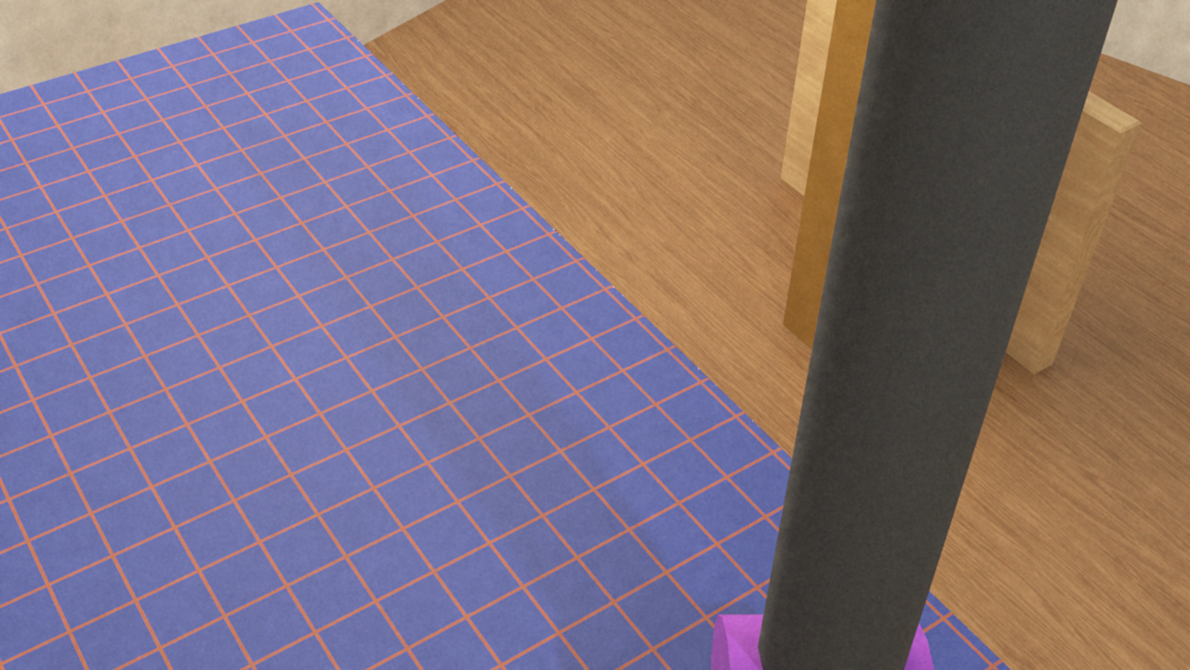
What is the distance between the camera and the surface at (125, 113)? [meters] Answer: Roughly 1.197 m.
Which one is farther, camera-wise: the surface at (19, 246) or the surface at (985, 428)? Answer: The surface at (985, 428) is farther.
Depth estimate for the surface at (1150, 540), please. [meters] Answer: 2.020 m, roughly.
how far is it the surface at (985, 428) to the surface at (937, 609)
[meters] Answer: Roughly 1.434 m in a straight line.
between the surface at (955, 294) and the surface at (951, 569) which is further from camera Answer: The farther one is the surface at (951, 569).
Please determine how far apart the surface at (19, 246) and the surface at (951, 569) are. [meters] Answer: They're about 1.424 m apart.
